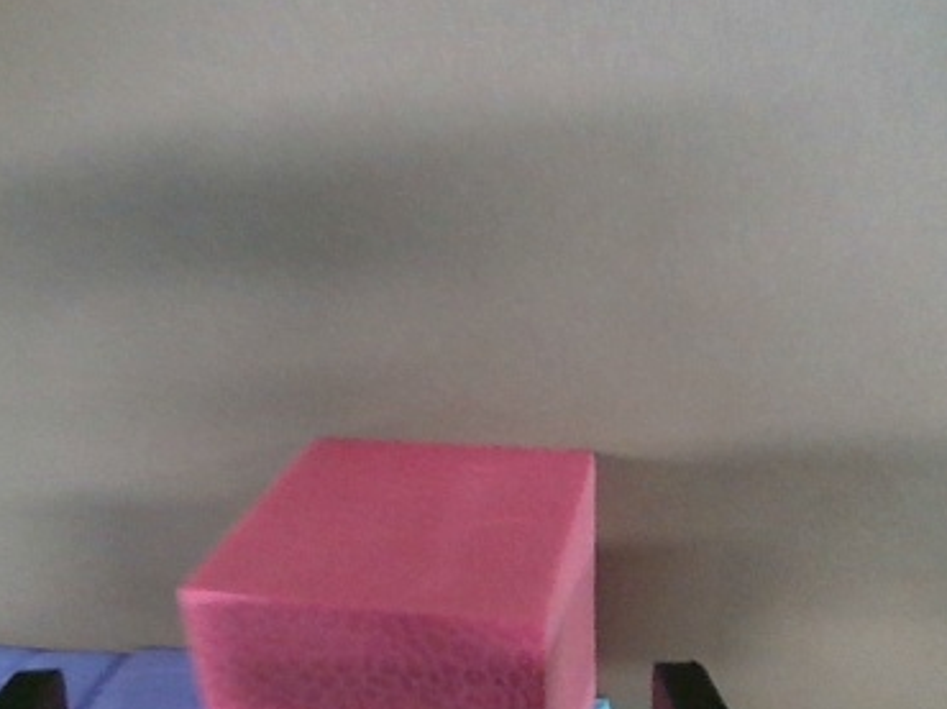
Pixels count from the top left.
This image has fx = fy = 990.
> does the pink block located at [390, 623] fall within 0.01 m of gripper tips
no
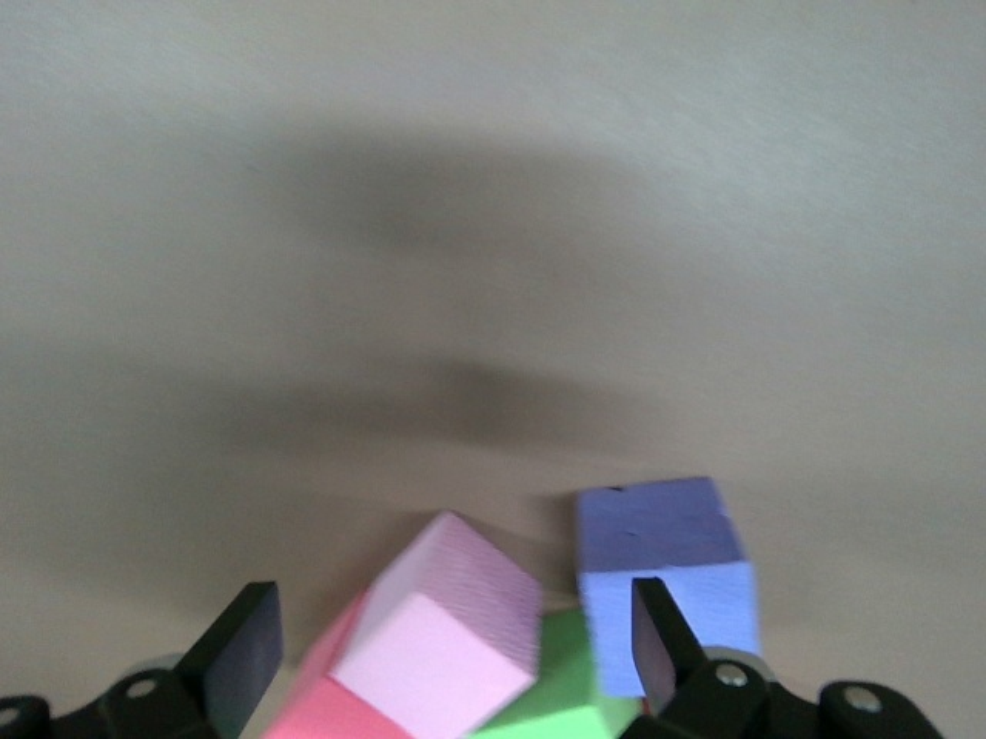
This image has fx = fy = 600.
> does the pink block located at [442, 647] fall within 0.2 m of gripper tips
yes
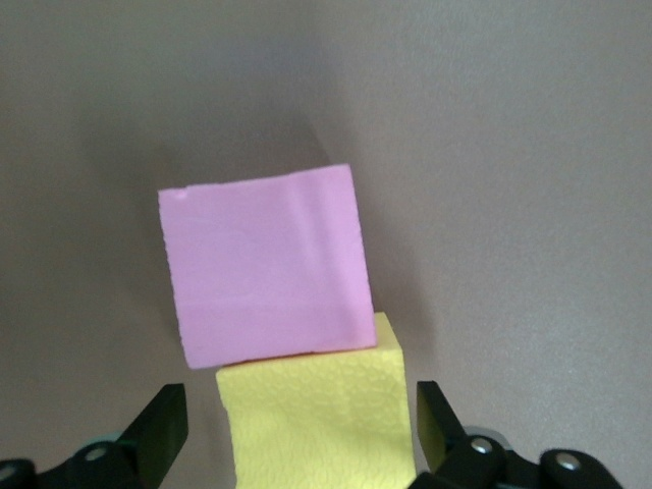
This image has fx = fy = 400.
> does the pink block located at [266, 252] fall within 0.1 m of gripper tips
yes
